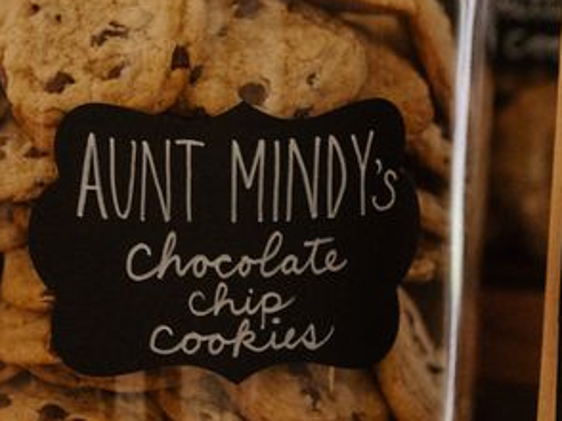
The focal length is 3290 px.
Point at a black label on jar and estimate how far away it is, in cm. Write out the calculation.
Position in the image: (224, 238)
Edge pixels: (29, 249), (415, 226)
Size in pixels = √((415 - 29)² + (249 - 226)²) = 387 px
Physical size ≈ 11.8 cm
Depth = focal length × physical size / size in pixels = 3290 × 11.8 / 387 = 100.3 cm
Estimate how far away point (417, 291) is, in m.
1.052
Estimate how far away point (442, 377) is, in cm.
106.6
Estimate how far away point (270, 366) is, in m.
1.008
